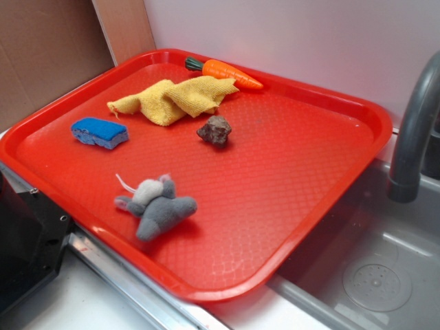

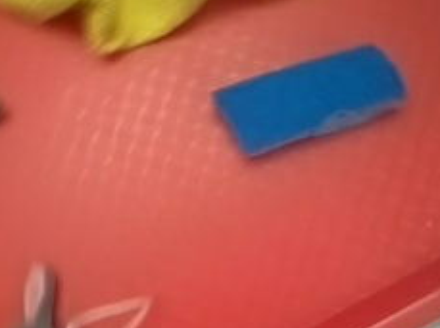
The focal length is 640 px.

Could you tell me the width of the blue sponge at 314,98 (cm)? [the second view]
Roughly 2.9 centimeters
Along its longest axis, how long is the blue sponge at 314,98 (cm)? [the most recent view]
Roughly 7.1 centimeters
